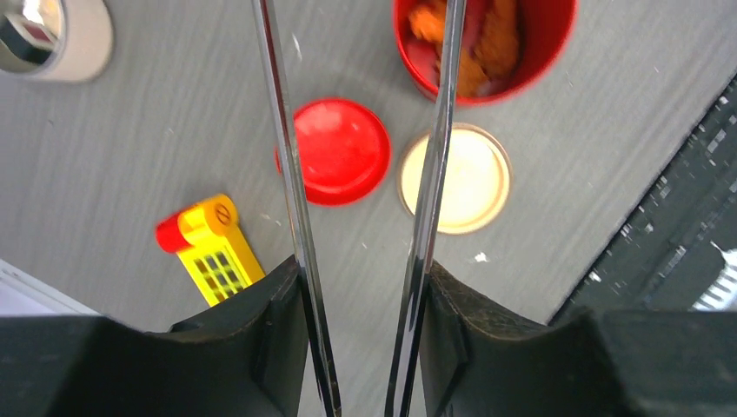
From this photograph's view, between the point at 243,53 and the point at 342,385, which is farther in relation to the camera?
the point at 342,385

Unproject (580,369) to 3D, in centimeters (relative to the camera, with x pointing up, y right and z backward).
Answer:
(-1.6, 2.1, -3.7)

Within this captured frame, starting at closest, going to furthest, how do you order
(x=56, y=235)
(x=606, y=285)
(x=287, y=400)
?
1. (x=287, y=400)
2. (x=606, y=285)
3. (x=56, y=235)

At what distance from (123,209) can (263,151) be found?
0.204 meters

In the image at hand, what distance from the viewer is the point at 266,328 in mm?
79

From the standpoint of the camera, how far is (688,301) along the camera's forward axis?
0.380 meters

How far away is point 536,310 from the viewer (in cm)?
41.2

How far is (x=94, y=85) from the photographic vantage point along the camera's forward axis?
0.430 metres

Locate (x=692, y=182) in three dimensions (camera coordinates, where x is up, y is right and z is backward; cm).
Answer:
(2.7, 31.1, -35.6)

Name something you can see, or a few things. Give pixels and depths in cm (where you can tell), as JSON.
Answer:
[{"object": "beige disc lid", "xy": [469, 182], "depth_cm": 38.0}, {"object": "red canister", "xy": [543, 43]}, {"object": "yellow-and-red toy block", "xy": [209, 248], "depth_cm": 40.2}]

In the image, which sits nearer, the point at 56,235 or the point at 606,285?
the point at 606,285

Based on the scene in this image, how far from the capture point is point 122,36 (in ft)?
1.347

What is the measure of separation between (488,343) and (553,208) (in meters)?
0.372

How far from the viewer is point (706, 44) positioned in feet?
1.082

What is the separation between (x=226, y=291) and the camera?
0.422 m

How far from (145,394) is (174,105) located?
1.469 ft

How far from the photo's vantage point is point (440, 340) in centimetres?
8.6

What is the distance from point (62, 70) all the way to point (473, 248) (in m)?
0.464
